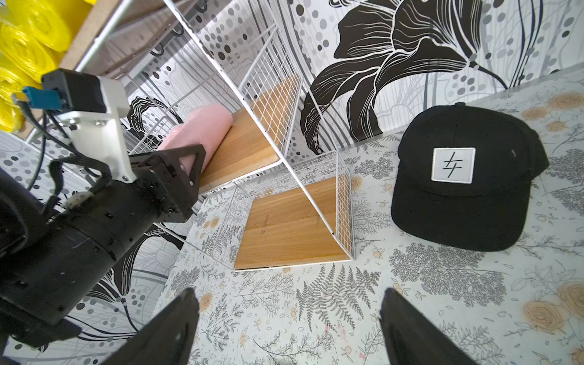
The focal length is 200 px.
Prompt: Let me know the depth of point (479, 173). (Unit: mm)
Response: 292 mm

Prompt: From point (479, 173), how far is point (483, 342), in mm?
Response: 198 mm

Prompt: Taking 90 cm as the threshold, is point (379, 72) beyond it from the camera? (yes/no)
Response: no

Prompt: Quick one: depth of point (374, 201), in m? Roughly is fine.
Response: 0.41 m

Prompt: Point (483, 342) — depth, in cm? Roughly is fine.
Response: 24 cm

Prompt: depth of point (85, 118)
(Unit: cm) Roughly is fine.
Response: 17 cm

